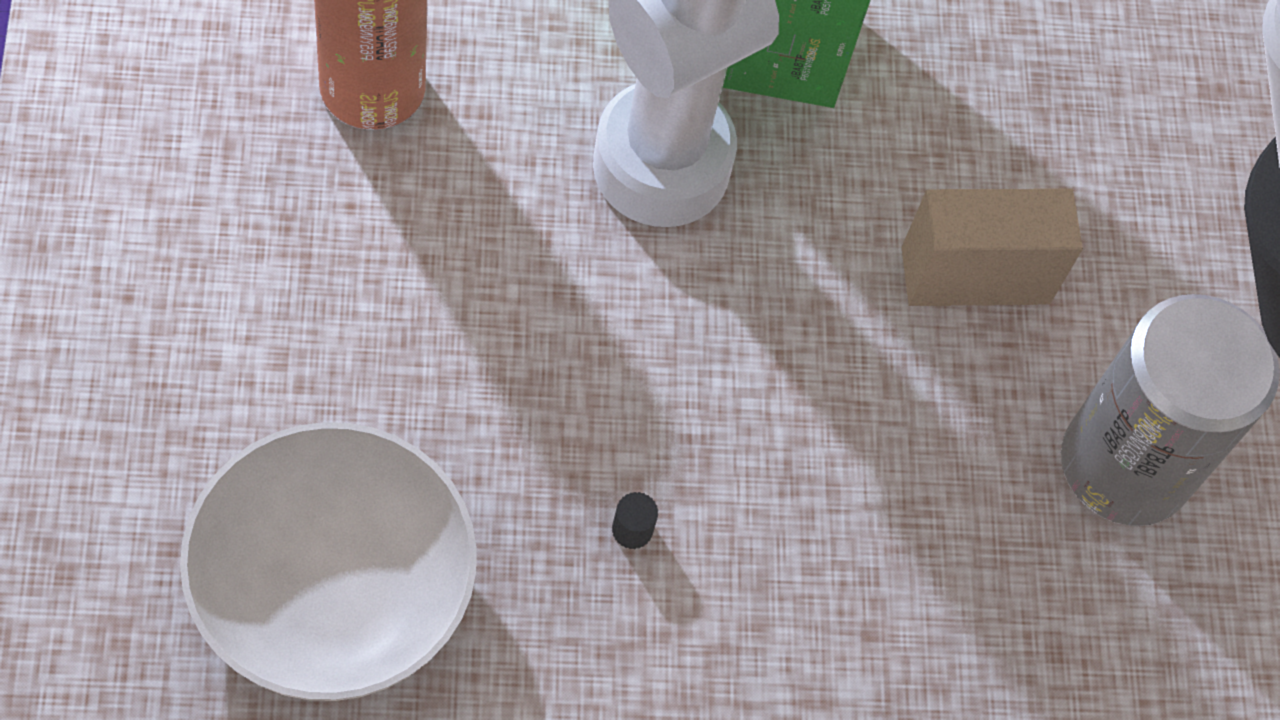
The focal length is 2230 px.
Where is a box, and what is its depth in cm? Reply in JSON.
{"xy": [990, 246], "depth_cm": 105.1}
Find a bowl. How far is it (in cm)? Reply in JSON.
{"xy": [328, 561], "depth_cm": 101.2}
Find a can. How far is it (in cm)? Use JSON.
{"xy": [1169, 409], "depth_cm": 95.7}
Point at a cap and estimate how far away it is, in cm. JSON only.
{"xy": [635, 520], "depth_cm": 101.5}
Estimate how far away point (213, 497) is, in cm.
98.9
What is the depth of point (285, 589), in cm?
100.5
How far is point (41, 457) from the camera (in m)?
1.024
